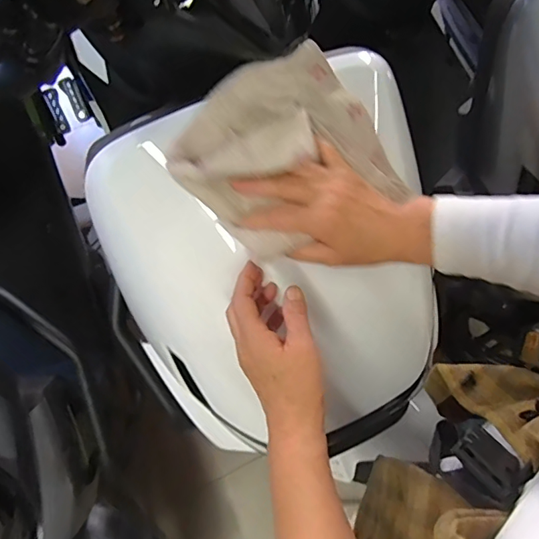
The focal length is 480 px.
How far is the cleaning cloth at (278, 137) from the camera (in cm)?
43.0
